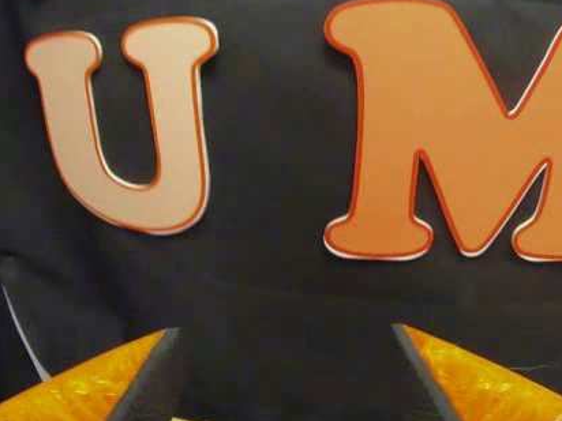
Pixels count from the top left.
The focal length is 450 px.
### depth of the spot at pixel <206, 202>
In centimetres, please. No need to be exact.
Roughly 53 centimetres.

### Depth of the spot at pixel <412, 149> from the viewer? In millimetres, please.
Roughly 426 millimetres.

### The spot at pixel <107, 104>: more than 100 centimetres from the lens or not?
No.

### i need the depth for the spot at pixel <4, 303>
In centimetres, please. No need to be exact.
Roughly 72 centimetres.

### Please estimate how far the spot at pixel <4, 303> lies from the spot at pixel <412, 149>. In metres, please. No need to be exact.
Roughly 0.79 metres.

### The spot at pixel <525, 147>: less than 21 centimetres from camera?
No.

